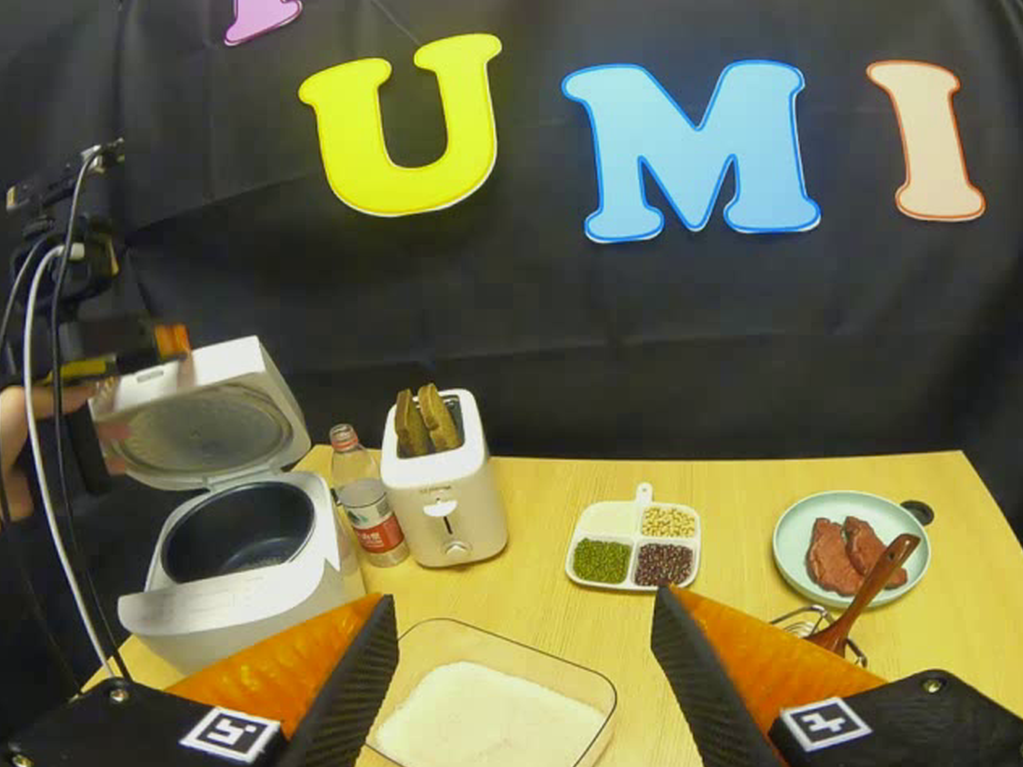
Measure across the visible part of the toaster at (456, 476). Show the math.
True size: about 11.6 cm
Opposite edges: (389, 493), (493, 467)
Apparent size = sqrt((493 - 389)^2 + (493 - 467)^2) = 107 px
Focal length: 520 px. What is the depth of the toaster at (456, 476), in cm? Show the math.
Depth = focal length * true size / apparent size = 520 * 11.6 / 107 = 56.4 cm
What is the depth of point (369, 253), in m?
0.746
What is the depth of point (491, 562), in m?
0.598
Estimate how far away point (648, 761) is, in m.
0.322
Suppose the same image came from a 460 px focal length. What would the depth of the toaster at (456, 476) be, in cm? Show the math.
Depth = focal length * true size / apparent size = 460 * 11.6 / 107 = 49.9 cm
